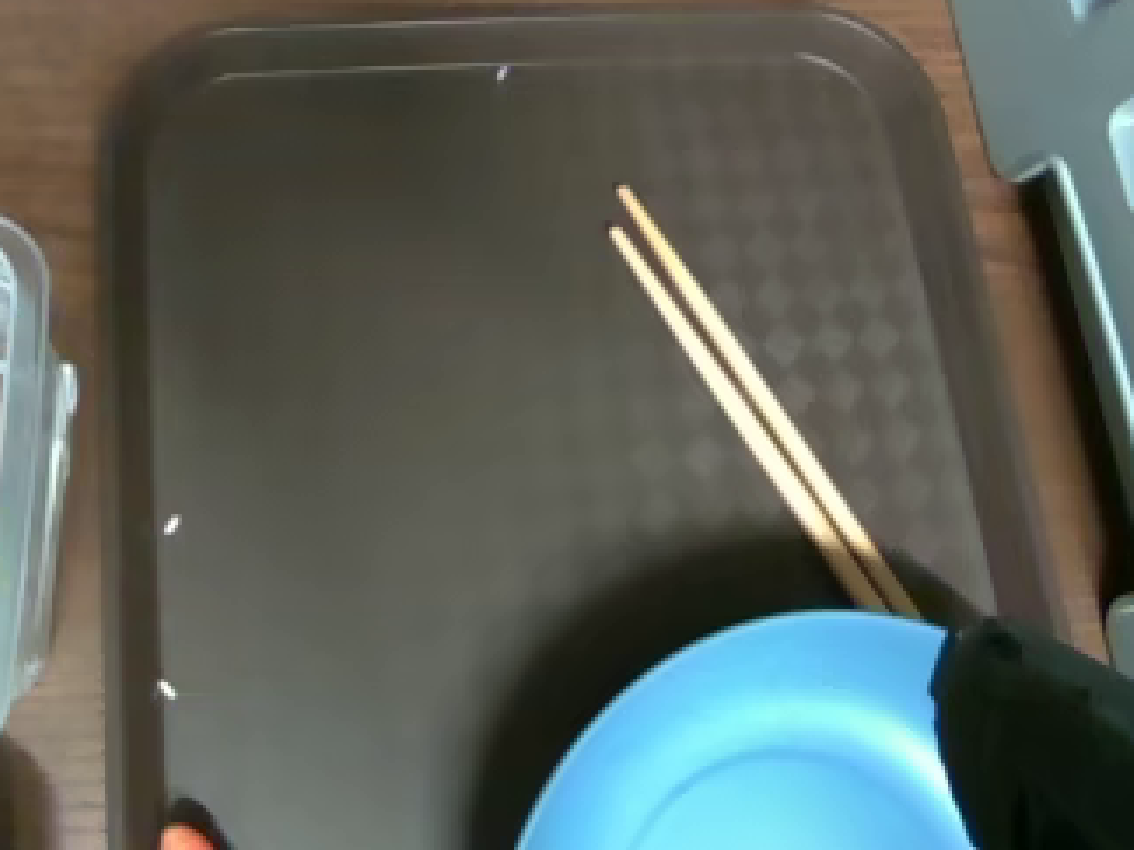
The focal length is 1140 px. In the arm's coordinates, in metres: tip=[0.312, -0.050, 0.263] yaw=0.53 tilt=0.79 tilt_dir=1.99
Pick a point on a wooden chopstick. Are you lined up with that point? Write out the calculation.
Wooden chopstick: pixel (764, 400)
Going straight down, the gripper lands at: (305, 665)
Error right in the picture ≈ 0.151 m
Error up in the picture ≈ 0.086 m
Picture right, in the arm's axes = (cos(yaw), sin(yaw)) = (cos(0.53), sin(0.53)) = (0.863, 0.506)
Picture up, in the arm's axes = (-sin(yaw), cos(yaw)) = (-0.506, 0.863)
Move = error right · picture right + error up · picture up = 0.151 · (0.863, 0.506) + 0.086 · (-0.506, 0.863) = (0.087, 0.151) m
New position = tip + move = (0.312, -0.050) + (0.087, 0.151) = (0.399, 0.101) m
Distance to move = √(0.087² + 0.151²) = 0.174 m
Lined up (within 0.02 m)? 0.174 ≥ 0.02, so no
